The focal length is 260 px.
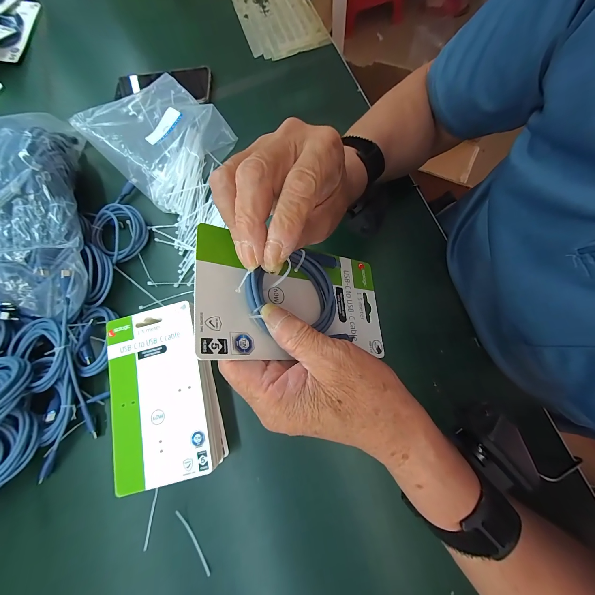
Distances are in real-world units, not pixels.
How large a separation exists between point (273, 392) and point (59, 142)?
46.9 centimetres

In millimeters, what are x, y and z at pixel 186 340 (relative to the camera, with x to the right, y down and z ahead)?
(-124, 48, 293)

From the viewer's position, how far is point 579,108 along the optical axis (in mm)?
164

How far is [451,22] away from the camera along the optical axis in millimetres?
1345

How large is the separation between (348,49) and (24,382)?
2.015 meters

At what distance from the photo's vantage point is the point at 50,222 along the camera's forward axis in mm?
311

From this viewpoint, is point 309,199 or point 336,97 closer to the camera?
point 309,199

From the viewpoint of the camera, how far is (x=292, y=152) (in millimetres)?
159

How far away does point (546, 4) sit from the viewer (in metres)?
0.191

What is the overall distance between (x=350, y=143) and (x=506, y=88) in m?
0.137

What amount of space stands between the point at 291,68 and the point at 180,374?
50.2cm

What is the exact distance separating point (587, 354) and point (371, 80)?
3.070 ft

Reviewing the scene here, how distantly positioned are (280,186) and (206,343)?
0.106m

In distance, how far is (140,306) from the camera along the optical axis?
0.348 metres

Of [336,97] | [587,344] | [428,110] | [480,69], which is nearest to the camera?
[587,344]

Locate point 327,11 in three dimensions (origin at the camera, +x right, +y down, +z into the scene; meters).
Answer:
(0.111, -1.068, 0.986)

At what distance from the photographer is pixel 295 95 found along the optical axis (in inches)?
17.06

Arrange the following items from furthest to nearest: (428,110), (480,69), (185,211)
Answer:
(185,211)
(428,110)
(480,69)

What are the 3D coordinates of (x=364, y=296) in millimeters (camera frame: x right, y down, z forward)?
(68, -1, 269)

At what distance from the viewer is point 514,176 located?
0.227m

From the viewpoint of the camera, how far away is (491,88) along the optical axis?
0.240 meters

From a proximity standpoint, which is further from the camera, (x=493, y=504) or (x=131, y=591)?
(x=131, y=591)
